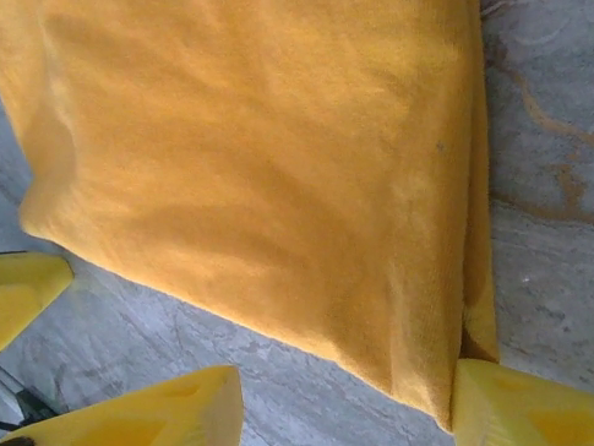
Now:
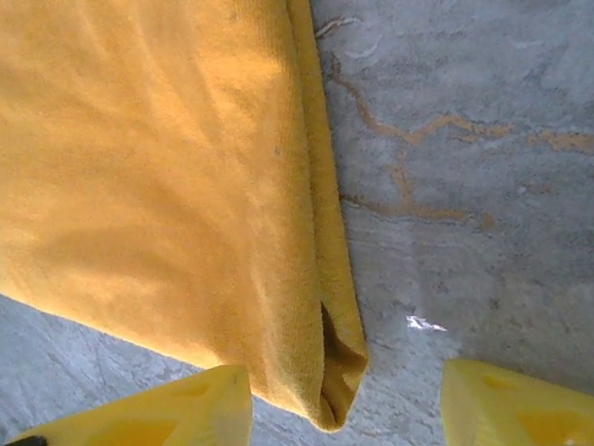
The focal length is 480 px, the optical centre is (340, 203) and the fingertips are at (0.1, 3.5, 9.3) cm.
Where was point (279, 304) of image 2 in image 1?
[420, 305]
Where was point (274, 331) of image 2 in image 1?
[409, 331]
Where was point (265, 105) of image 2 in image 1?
[428, 94]
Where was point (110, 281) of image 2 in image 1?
[212, 259]
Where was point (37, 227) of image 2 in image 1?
[132, 200]
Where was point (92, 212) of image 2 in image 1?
[194, 189]
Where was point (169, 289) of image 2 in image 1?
[281, 274]
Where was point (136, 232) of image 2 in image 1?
[243, 212]
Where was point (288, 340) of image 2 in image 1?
[425, 342]
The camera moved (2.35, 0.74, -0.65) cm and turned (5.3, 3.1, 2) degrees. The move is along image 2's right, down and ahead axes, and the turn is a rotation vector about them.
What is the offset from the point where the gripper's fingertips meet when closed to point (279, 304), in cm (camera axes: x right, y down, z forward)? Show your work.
In image 1: (420, 305)
Lens distortion: small
Without the rotation = (420, 305) rotated by (-5.3, -3.1, -2) degrees = (399, 349)
Parallax in x = 399 − 279 = 120 px
Pixels from centre = 399 − 340 = 59 px
Depth = (focal length × move right − pixels from centre × move ahead) ÷ parallax = (480 × 2.35 − 59 × (-0.65)) ÷ 120 = (1128 − (-38.35)) ÷ 120 = 1166.35 ÷ 120 = 9.7 cm
Right of the camera = (x − centre x) × depth ÷ focal length = (279 − 340) × 9.7 ÷ 480 = -1.2 cm
Down from the camera = (y − centre y) × depth ÷ focal length = (304 − 203) × 9.7 ÷ 480 = 2.0 cm
From the fingertips = (right, down, depth) − fingertips = (-1.2, 2.0, 9.7) − (0.1, 3.5, 9.3) = (-1.3, -1.5, 0.4) cm
Between the fingers? maybe
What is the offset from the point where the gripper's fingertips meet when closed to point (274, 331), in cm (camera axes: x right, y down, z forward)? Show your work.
In image 1: (409, 331)
Lens distortion: small
Without the rotation = (409, 331) rotated by (-5.3, -3.1, -2) degrees = (390, 377)
Parallax in x = 390 − 274 = 116 px
Pixels from centre = 390 − 340 = 50 px
Depth = (focal length × move right − pixels from centre × move ahead) ÷ parallax = (480 × 2.35 − 50 × (-0.65)) ÷ 116 = (1128 − (-32.5)) ÷ 116 = 1160.5 ÷ 116 = 10.0 cm
Right of the camera = (x − centre x) × depth ÷ focal length = (274 − 340) × 10.0 ÷ 480 = -1.4 cm
Down from the camera = (y − centre y) × depth ÷ focal length = (331 − 203) × 10.0 ÷ 480 = 2.7 cm
From the fingertips = (right, down, depth) − fingertips = (-1.4, 2.7, 10.0) − (0.1, 3.5, 9.3) = (-1.5, -0.8, 0.7) cm
Between the fingers? maybe
